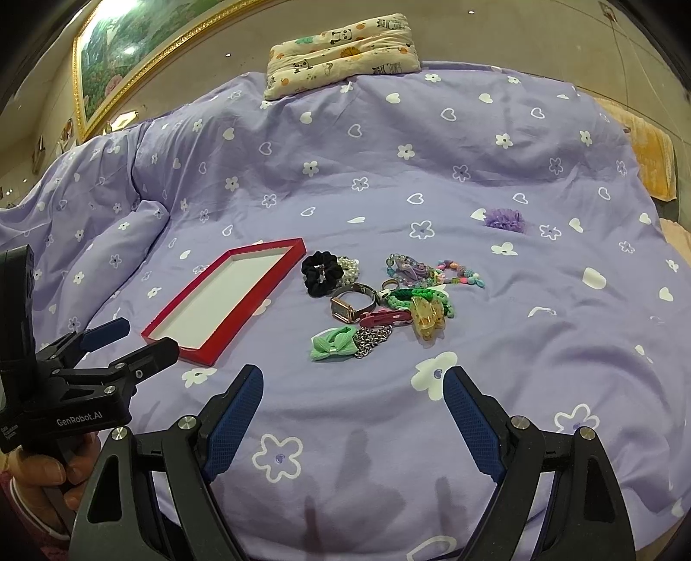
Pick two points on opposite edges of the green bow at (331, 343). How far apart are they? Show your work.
True size ≈ 4.1 cm
Endpoints: (312, 346), (352, 340)
Size in the image = √((352 − 312)² + (346 − 340)²) = 40 px
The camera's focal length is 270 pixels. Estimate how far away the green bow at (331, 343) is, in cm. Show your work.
Distance = focal length × true size / size in the image = 270 × 4.1 / 40 = 27.7 cm
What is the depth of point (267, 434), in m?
0.19
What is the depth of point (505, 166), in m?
0.47
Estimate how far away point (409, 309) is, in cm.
28.0
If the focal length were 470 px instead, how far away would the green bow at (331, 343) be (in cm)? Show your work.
Distance = focal length × true size / size in the image = 470 × 4.1 / 40 = 48.2 cm
